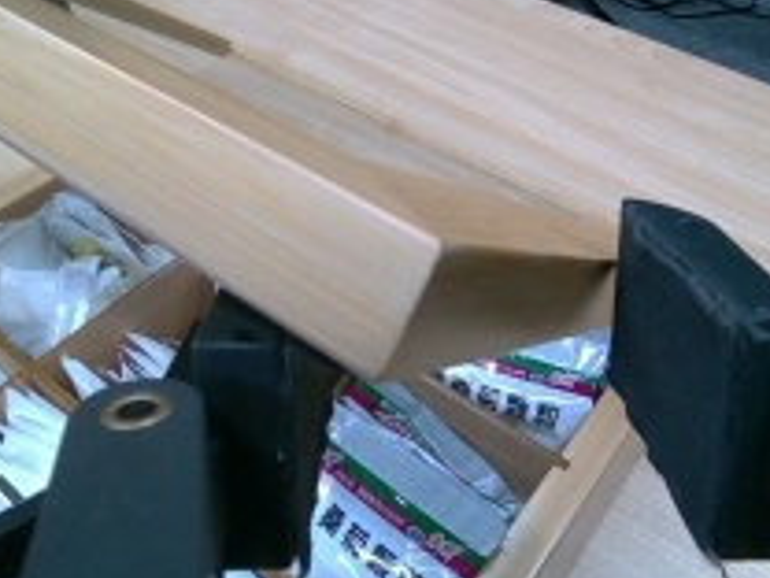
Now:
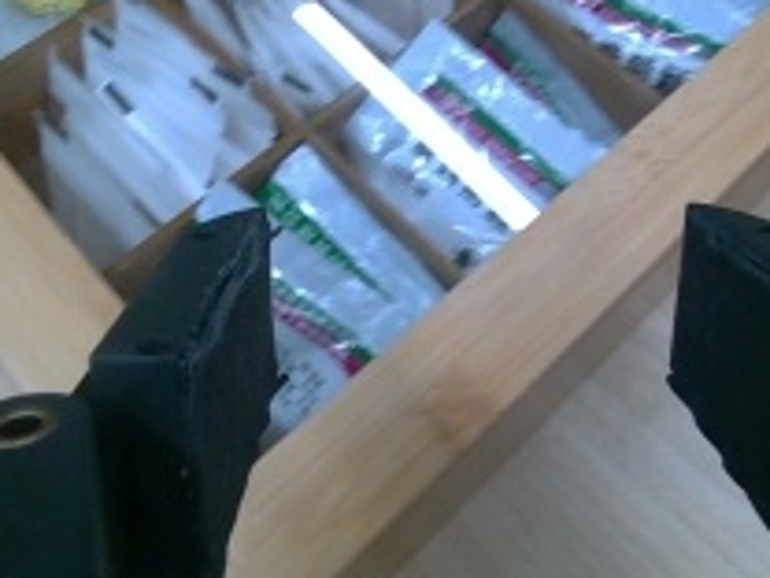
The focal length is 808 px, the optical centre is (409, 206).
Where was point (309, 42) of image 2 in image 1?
hidden
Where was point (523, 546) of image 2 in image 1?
out of view
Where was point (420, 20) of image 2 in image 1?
hidden
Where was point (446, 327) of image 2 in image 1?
out of view
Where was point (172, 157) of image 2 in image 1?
hidden
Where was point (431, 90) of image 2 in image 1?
hidden
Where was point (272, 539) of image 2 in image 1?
out of view
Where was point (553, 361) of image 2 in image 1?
out of view
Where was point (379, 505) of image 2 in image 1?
out of view
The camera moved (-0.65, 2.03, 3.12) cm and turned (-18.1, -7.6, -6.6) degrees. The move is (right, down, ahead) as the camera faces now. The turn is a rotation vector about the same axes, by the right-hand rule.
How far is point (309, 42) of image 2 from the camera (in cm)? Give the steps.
Same point in image 1: hidden, so can't triangulate
Depth by eye ≈ 21.2 cm
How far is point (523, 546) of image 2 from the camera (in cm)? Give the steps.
Same point in image 1: out of view, so can't triangulate
Depth by eye ≈ 21.6 cm
